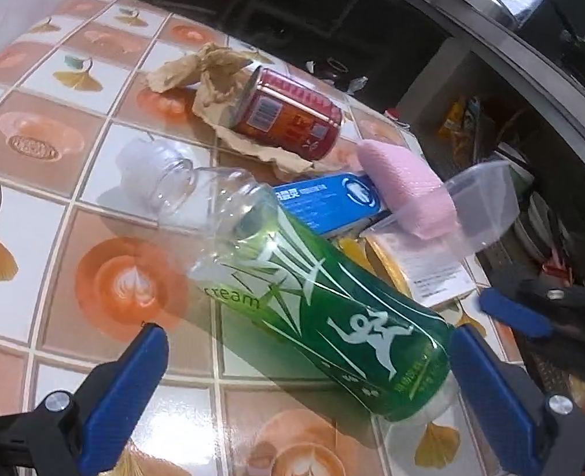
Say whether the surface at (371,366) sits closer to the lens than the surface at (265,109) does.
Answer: yes
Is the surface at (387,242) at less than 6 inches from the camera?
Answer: no
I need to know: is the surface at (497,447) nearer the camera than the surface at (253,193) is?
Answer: yes
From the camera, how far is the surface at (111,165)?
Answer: 8.9 inches
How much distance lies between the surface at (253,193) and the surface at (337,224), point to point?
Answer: 3.6 inches
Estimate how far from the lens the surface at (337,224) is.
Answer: 9.9 inches
